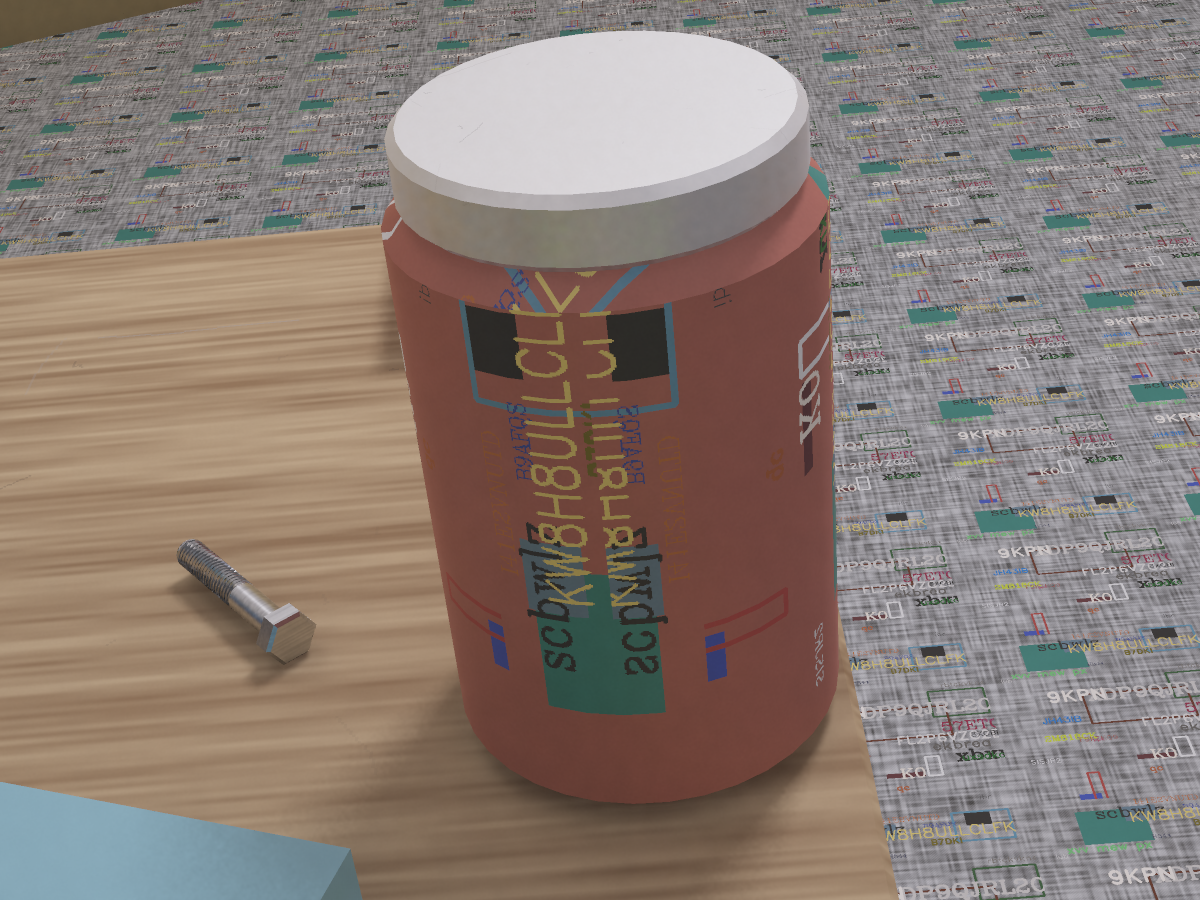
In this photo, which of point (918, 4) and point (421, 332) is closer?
point (421, 332)

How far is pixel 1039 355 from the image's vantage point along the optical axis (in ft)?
7.277

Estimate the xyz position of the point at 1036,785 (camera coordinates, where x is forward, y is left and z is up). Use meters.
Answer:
(1.610, -0.395, -0.304)

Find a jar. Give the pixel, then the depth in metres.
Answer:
(624, 404), 0.318 metres

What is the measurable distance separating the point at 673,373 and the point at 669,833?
0.110 metres

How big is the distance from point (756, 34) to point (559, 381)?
2.999 metres

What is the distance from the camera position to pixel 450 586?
0.372 meters

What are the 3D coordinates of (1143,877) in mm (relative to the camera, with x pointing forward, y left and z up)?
(1510, -461, -363)

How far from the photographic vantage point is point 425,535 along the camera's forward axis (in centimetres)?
47.0

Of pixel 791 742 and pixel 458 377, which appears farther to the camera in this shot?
pixel 791 742

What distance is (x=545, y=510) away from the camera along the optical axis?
334 mm

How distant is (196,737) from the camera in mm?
412

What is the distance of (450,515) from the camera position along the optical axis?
0.354m

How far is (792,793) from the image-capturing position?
380 millimetres

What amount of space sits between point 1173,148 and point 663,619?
99.26 inches

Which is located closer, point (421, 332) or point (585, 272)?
point (585, 272)

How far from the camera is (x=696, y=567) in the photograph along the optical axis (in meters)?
0.341

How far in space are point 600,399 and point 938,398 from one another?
188.6 centimetres
